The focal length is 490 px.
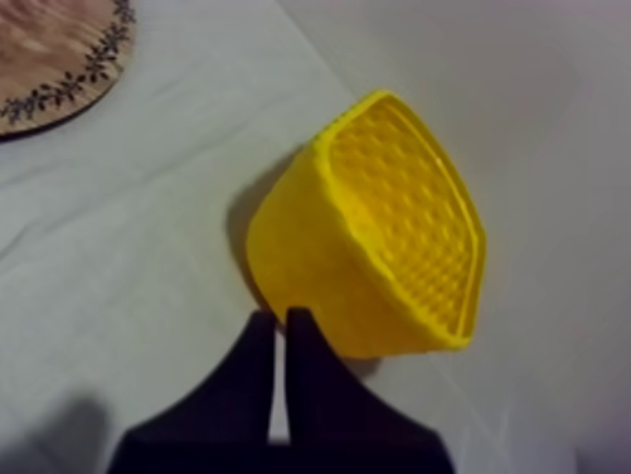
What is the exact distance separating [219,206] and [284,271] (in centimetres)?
7.8

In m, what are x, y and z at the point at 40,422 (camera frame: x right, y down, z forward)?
(-0.135, 0.093, 0.202)

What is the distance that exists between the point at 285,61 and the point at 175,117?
0.205 meters

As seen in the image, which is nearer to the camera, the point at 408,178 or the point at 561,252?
the point at 408,178

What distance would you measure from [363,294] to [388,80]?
1.265 feet

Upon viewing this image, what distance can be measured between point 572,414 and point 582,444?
87mm

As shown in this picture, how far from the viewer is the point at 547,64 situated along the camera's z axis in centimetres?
51.4

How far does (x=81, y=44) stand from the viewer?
313 millimetres

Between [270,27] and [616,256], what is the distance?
0.543 m

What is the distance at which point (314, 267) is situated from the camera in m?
0.305

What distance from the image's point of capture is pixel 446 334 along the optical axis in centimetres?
30.7

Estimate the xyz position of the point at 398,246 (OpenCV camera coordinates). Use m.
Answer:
(0.083, 0.009, 0.488)

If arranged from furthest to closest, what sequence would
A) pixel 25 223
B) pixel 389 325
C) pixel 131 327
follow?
pixel 389 325, pixel 131 327, pixel 25 223

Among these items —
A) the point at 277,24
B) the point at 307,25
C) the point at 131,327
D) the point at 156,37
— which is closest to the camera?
the point at 131,327

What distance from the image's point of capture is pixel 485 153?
1.945ft

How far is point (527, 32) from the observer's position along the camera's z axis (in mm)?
505

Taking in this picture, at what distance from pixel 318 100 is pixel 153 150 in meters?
0.257

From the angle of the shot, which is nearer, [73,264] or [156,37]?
[73,264]

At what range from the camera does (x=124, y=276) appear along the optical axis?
0.906 ft

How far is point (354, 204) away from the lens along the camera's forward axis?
0.489m

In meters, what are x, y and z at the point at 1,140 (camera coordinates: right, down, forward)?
(-0.187, -0.058, 0.245)

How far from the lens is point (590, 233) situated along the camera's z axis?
0.585 m

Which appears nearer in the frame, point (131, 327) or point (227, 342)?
point (131, 327)
